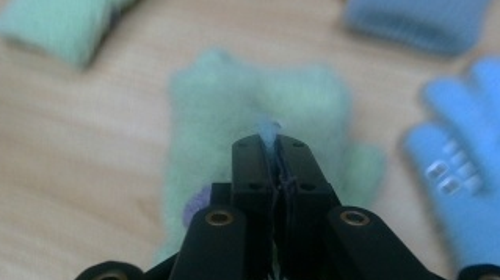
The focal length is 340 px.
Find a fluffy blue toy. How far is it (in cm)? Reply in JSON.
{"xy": [419, 2], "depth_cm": 15.4}
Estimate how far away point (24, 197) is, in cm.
14.5
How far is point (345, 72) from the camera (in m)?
0.160
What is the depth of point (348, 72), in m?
0.160
